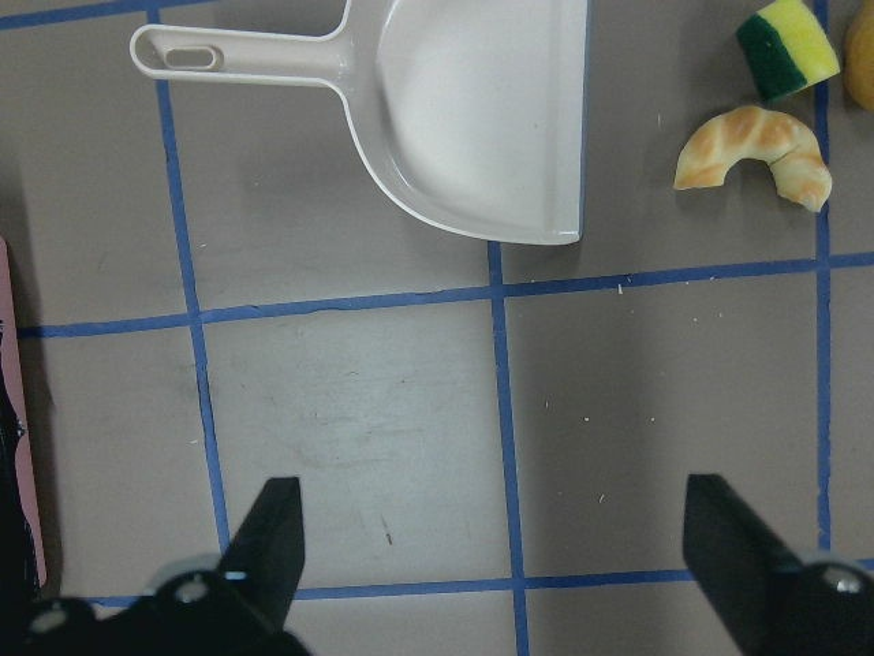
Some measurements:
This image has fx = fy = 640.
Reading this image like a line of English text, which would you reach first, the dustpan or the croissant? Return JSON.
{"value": "the dustpan"}

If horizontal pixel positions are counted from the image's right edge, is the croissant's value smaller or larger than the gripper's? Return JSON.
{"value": "smaller"}

